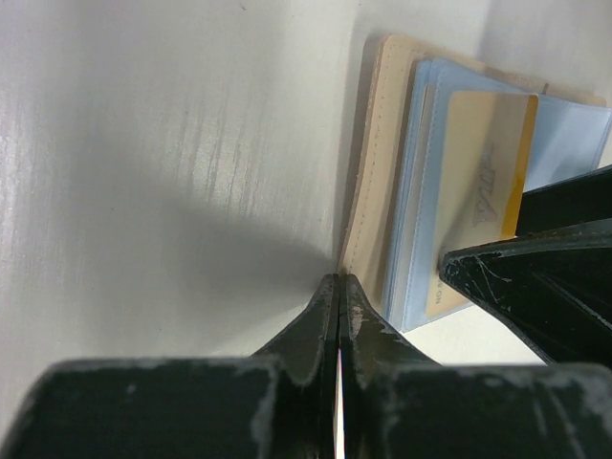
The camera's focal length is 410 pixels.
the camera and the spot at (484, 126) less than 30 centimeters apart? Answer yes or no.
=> yes
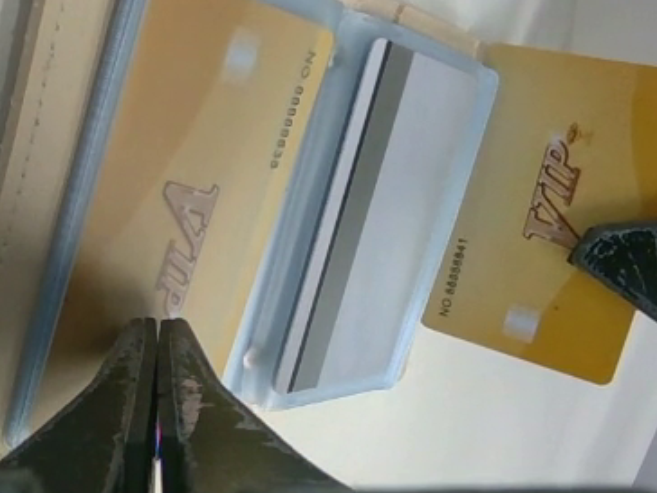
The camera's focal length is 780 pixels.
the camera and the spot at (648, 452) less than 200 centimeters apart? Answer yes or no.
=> yes
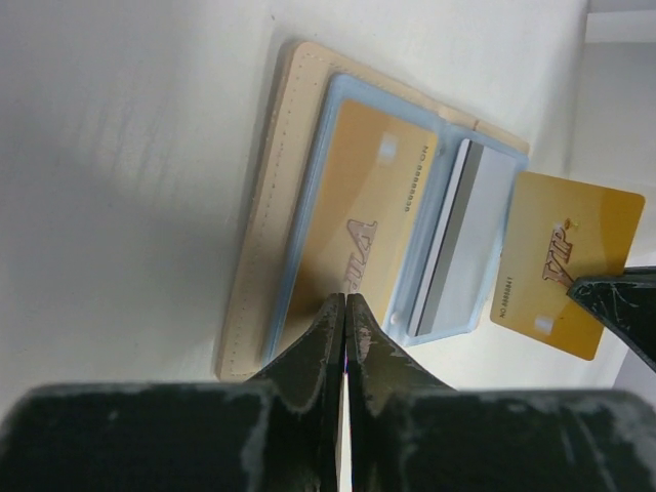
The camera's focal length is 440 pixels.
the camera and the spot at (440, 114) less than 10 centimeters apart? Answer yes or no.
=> no
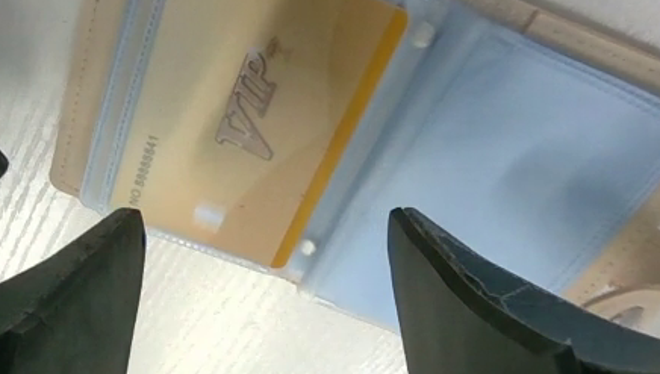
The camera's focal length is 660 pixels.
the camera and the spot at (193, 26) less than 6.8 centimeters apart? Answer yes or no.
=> no
